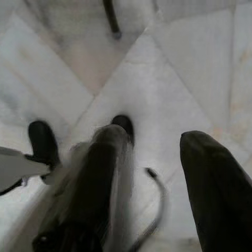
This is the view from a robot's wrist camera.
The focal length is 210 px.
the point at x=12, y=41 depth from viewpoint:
23.9 inches.
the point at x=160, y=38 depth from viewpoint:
22.9 inches.
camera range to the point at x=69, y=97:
24.7 inches.
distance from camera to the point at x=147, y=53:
23.3 inches.
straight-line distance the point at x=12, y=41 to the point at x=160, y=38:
16.3 inches.
